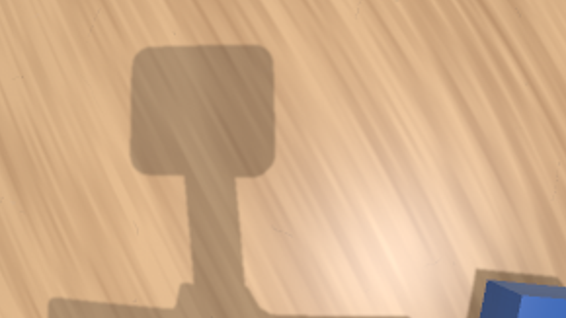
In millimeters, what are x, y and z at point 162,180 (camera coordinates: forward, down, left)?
(172, 7, 40)

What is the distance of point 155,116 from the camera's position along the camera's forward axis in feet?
0.571

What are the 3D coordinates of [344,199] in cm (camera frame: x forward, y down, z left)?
(16.9, 1.3, -2.0)

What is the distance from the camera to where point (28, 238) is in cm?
17.3

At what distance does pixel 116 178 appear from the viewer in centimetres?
17.3

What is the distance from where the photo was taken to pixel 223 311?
0.551 ft

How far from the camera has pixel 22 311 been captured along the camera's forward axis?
17.1 centimetres

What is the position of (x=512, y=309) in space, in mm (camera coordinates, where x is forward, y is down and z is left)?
(138, 43, -68)

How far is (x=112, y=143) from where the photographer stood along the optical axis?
0.174m

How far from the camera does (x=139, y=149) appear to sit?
0.173 metres

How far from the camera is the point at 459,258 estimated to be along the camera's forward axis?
166 millimetres

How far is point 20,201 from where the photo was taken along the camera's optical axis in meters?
0.174
